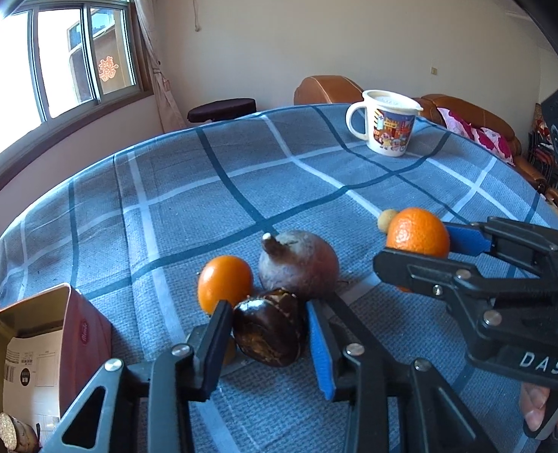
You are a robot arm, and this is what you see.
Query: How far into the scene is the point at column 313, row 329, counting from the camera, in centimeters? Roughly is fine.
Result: Depth: 10 cm.
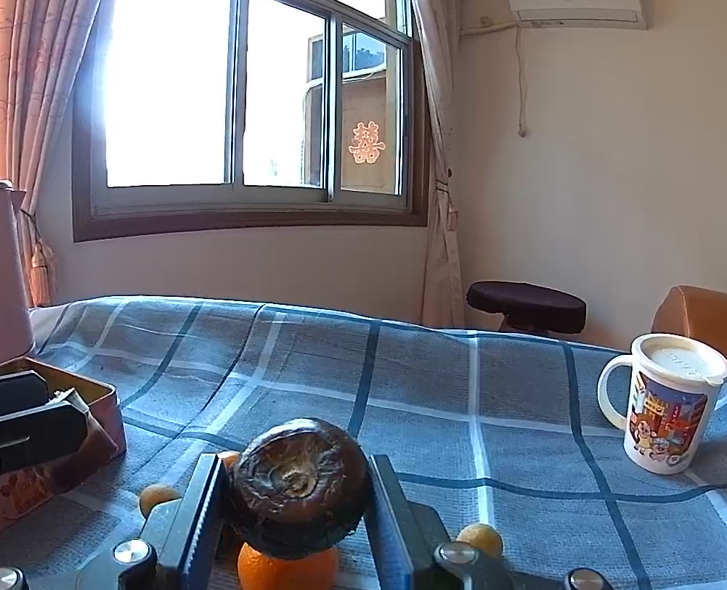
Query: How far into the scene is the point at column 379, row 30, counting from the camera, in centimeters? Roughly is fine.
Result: Depth: 202 cm.
